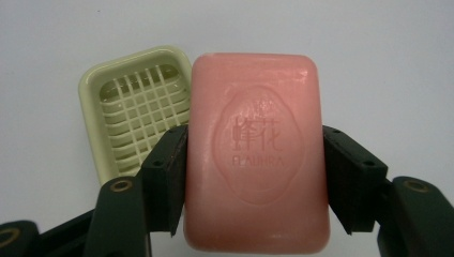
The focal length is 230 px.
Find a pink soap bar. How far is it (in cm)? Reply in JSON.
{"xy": [256, 206], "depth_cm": 7.9}
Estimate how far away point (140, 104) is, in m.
0.184
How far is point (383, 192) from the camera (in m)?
0.069
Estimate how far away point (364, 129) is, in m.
0.204
